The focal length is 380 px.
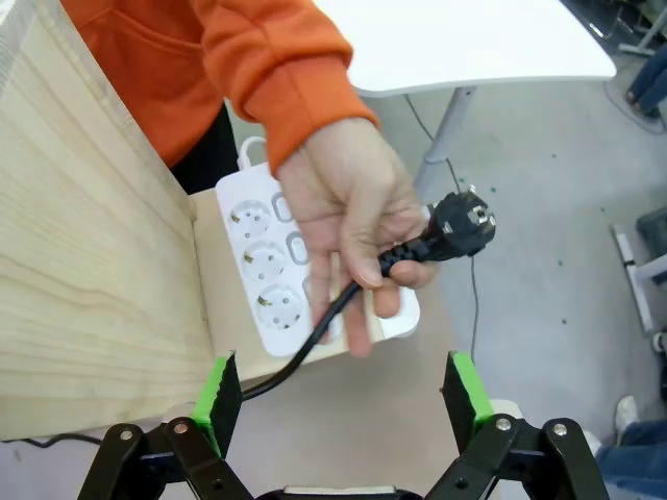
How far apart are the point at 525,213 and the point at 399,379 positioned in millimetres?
1318

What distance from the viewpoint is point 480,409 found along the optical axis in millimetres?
99

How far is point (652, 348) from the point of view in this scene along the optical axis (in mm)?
1240

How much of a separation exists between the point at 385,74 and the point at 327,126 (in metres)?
0.365

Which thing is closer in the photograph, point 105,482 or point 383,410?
point 105,482

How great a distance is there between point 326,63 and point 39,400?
23.3 centimetres

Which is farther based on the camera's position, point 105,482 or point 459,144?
point 459,144

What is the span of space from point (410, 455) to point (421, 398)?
6.3cm

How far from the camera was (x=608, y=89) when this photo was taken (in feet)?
5.727

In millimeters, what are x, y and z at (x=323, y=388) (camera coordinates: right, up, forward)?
(-11, -133, 373)

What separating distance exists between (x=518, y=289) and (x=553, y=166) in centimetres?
65.5

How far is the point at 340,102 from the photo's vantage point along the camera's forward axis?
0.214 metres

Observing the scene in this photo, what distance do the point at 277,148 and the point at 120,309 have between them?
0.135 meters

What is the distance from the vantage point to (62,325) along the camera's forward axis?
0.402 ft

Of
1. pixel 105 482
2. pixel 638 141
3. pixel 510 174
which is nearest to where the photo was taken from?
pixel 105 482

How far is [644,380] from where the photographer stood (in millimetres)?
1197

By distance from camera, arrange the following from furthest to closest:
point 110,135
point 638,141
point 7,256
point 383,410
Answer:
point 638,141
point 383,410
point 110,135
point 7,256

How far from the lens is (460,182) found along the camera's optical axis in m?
1.465

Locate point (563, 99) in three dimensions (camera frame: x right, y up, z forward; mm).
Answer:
(1250, 868, 1663)

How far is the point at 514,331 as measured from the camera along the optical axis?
1277 mm

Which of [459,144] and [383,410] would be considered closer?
[383,410]

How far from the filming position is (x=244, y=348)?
0.332 metres

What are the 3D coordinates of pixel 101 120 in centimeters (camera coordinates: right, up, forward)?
(-14.1, 8.4, 18.8)
